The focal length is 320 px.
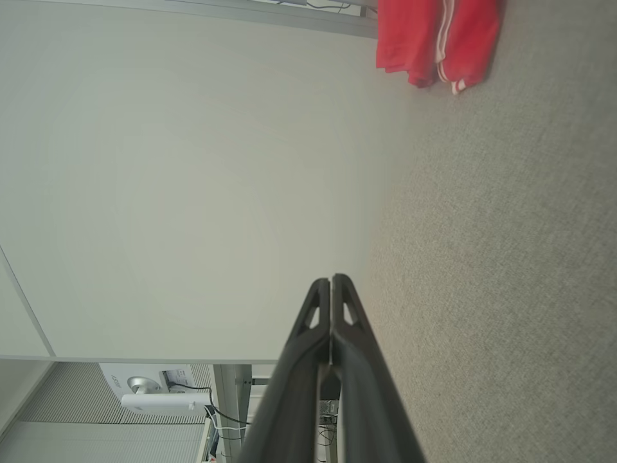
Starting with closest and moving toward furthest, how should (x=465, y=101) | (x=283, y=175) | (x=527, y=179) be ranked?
(x=527, y=179) → (x=465, y=101) → (x=283, y=175)

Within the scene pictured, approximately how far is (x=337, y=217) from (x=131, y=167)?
1.662 ft

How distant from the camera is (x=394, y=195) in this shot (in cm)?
38.6

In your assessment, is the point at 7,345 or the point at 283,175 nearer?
the point at 283,175

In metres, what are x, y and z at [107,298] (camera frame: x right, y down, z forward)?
(-0.583, 0.194, 0.937)

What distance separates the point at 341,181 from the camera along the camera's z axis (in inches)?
31.16

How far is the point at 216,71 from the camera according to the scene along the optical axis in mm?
700

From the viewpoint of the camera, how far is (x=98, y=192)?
0.800 m

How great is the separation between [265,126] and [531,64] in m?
0.628

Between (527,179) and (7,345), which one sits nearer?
(527,179)

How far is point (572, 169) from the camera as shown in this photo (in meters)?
0.143

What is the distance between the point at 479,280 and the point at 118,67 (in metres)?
0.791

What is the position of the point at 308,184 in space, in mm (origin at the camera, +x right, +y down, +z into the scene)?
(0, -115, 800)

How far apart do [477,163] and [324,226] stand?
0.638 metres

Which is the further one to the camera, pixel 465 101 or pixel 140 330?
pixel 140 330

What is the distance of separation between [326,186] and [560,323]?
0.680 metres

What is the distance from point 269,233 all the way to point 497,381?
72.2 centimetres

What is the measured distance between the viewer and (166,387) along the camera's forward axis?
1.340 metres

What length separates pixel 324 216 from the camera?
2.744 feet

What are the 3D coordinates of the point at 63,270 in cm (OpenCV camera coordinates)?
(-67.0, 10.7, 89.1)

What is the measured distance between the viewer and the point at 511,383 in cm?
17.0

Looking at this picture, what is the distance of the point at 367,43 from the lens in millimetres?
665

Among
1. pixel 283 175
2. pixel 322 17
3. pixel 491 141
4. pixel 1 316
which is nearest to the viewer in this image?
pixel 491 141
